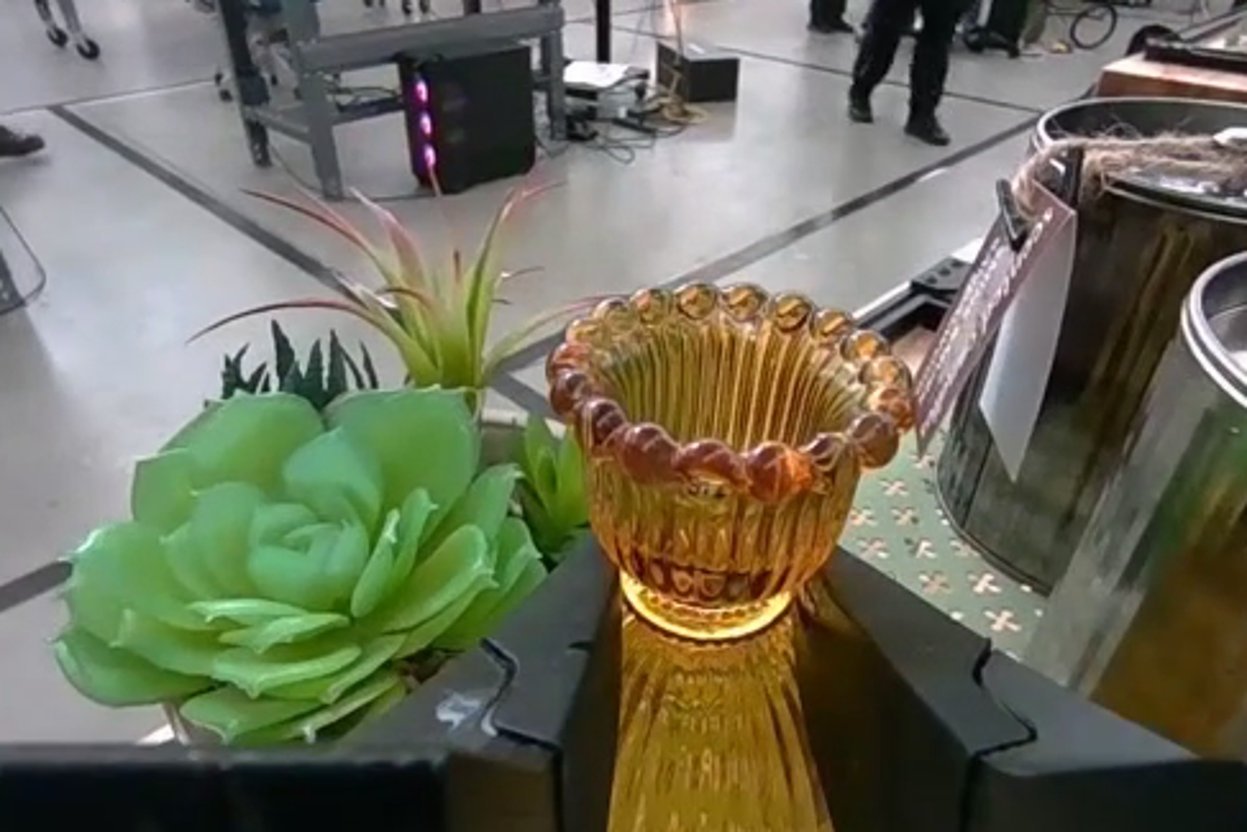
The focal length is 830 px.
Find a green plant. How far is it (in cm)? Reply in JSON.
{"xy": [323, 556], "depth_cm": 17.3}
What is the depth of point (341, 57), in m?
2.957
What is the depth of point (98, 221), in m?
2.977
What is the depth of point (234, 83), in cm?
325.0
